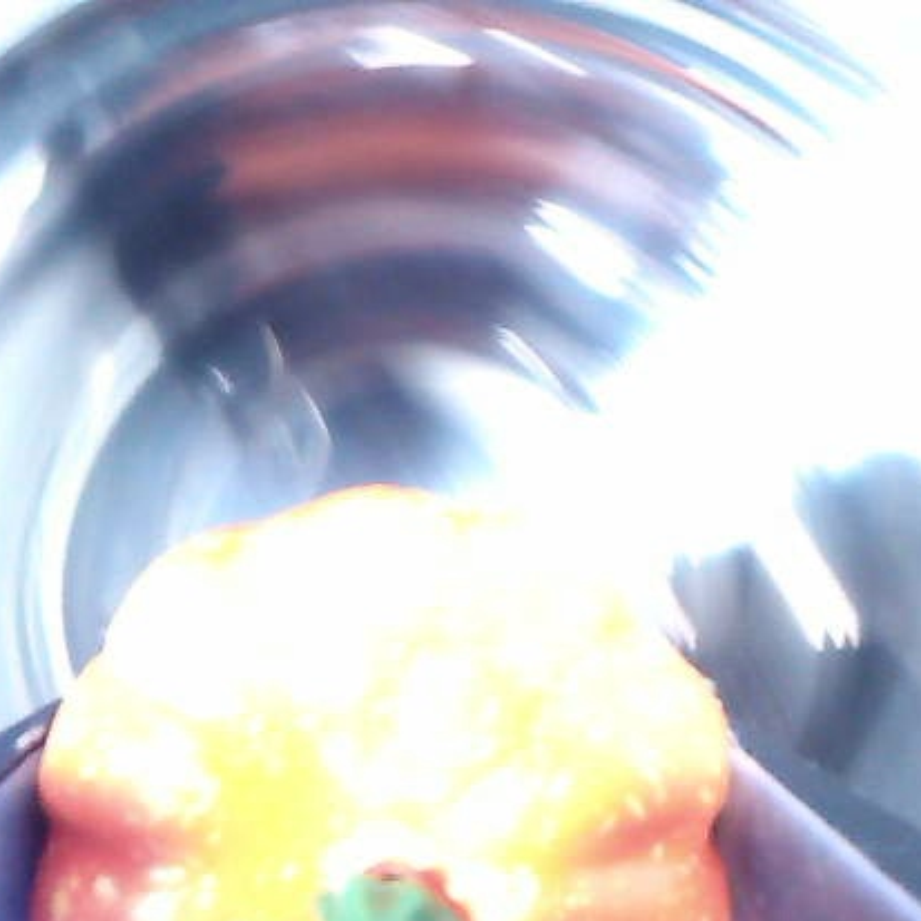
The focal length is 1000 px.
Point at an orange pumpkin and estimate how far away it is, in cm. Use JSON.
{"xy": [355, 681], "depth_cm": 10.5}
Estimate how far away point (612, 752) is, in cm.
10.4
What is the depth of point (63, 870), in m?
0.11
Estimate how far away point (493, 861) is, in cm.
9.9
